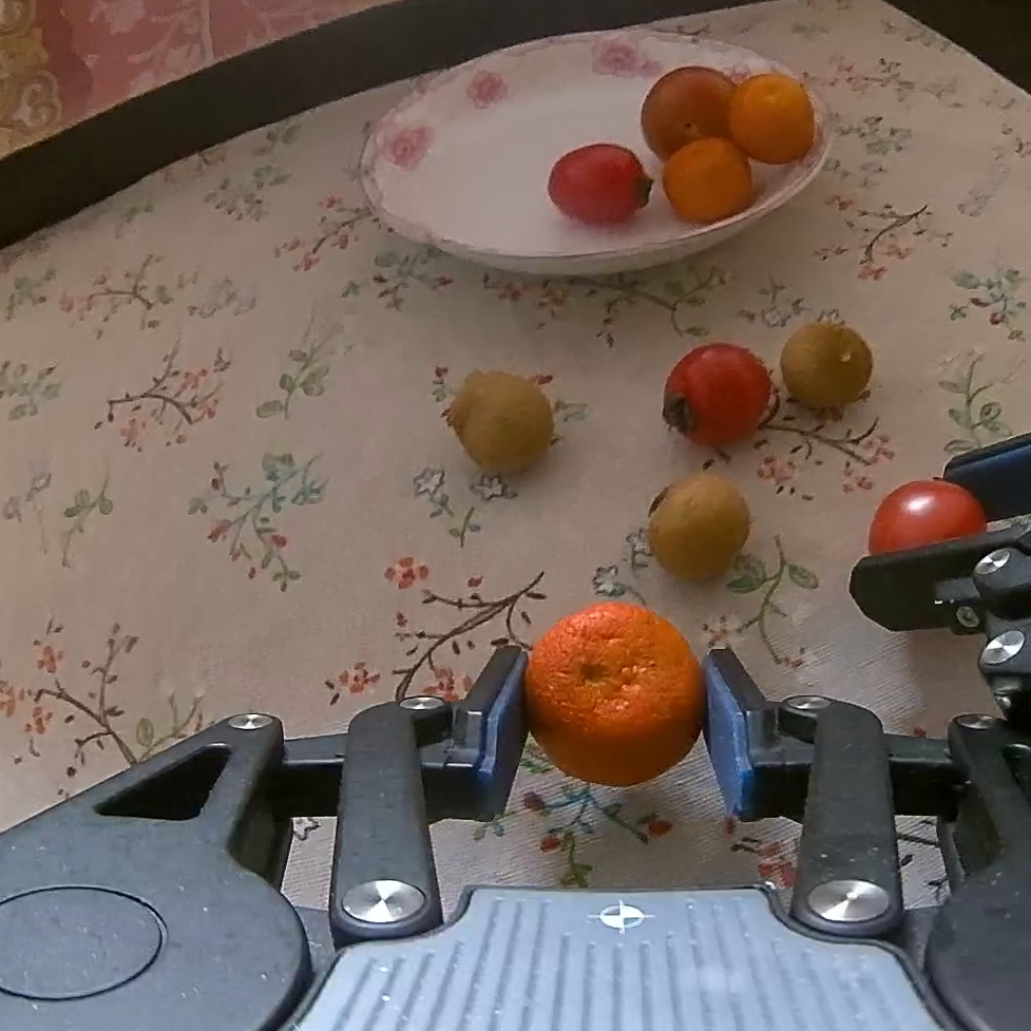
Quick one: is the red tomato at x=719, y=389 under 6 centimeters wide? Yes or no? yes
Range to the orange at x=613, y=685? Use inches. 5.3 inches or so.
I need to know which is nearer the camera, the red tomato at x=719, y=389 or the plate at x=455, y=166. The red tomato is closer.
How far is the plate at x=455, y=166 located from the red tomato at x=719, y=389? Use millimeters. 172 millimeters
